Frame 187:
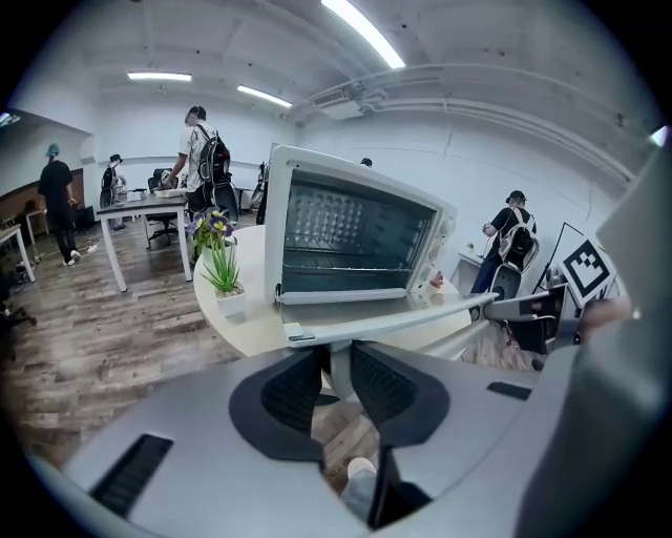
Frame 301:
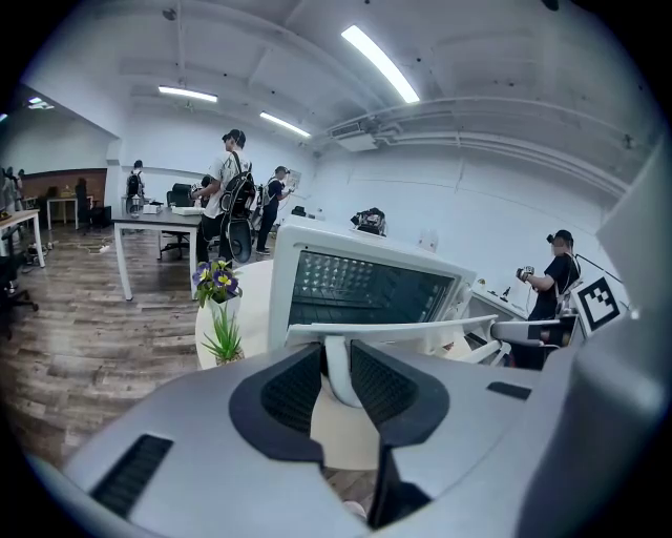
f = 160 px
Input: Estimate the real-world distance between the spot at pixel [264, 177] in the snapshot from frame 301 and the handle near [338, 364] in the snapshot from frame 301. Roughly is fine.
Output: Just about 4.8 meters.
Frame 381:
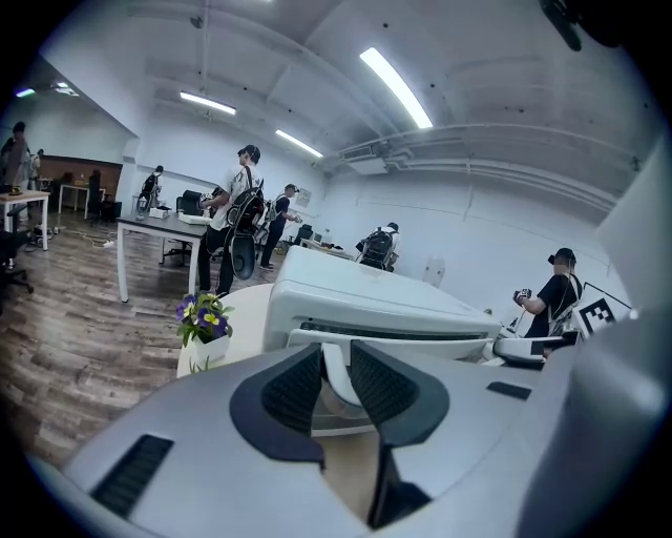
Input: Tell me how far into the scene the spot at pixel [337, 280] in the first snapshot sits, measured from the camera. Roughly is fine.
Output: Roughly 0.3 meters from the viewpoint.
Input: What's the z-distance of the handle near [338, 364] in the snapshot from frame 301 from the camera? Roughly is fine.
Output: I'd say 0.1 meters.
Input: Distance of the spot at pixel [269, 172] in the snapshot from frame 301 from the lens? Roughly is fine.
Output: Approximately 3.8 meters.
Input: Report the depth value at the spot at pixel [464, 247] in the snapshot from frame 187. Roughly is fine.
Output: The spot at pixel [464, 247] in the snapshot from frame 187 sits about 2.0 meters away.
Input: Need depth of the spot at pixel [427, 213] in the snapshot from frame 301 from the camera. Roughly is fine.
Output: 2.4 meters.
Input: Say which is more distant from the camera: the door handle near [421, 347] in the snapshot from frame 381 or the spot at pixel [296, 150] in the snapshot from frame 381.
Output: The spot at pixel [296, 150] in the snapshot from frame 381 lies farther out.
